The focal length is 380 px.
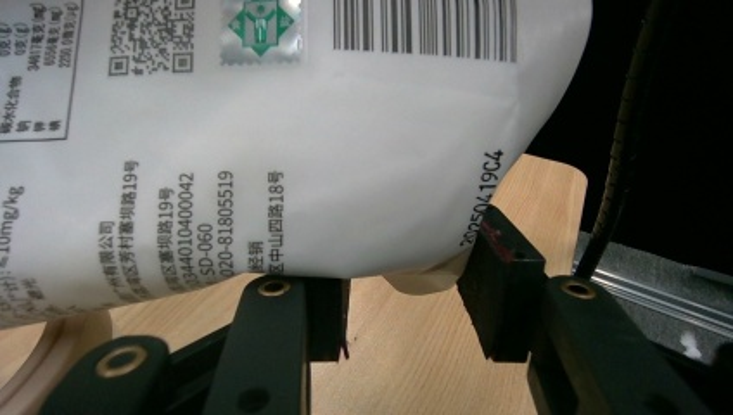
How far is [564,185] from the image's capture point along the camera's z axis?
327 millimetres

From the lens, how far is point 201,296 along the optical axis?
0.223m

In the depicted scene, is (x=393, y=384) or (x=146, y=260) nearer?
(x=146, y=260)

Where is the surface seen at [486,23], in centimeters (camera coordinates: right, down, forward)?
(2.0, -3.1, 6.2)

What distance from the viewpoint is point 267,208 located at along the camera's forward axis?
61mm

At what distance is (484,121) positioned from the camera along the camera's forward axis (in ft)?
0.212

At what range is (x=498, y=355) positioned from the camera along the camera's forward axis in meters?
0.079

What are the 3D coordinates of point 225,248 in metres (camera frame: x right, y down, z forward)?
(-0.023, 0.007, 0.061)

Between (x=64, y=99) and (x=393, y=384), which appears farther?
(x=393, y=384)

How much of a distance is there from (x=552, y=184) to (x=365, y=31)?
1.032 ft

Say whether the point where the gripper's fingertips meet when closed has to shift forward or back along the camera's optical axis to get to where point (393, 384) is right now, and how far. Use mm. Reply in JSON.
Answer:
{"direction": "forward", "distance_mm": 68}

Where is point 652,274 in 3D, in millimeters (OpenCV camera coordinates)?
(843, 195, 1098)

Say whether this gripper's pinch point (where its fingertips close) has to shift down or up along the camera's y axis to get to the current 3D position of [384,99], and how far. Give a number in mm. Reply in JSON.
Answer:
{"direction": "up", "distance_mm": 25}

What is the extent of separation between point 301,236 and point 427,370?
5.98 inches

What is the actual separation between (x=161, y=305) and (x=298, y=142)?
0.201m

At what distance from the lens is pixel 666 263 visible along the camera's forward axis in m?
1.132

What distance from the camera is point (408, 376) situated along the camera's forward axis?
18.5 cm

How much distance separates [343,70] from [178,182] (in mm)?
32

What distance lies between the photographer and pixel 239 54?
0.199ft

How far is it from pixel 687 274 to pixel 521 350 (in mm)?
1380

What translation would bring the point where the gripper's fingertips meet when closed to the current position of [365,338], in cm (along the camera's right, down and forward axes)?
(-1.0, 6.3, 8.9)

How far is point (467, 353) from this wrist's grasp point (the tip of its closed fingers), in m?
0.115

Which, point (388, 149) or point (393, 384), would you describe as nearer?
point (388, 149)

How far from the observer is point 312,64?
0.199ft

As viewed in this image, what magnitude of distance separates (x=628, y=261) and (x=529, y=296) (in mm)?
1318
